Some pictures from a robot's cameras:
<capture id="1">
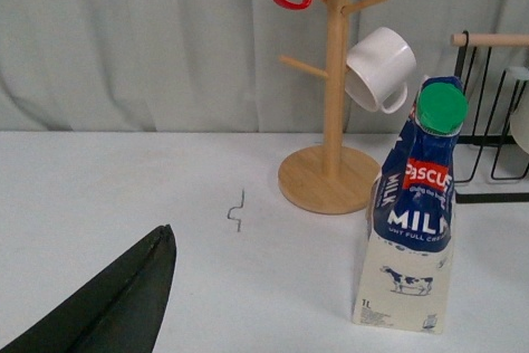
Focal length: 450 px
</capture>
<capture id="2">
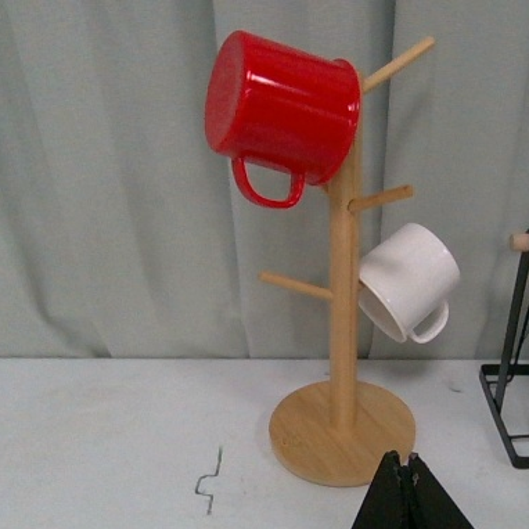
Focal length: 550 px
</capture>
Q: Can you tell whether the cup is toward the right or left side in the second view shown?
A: right
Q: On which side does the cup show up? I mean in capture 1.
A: right
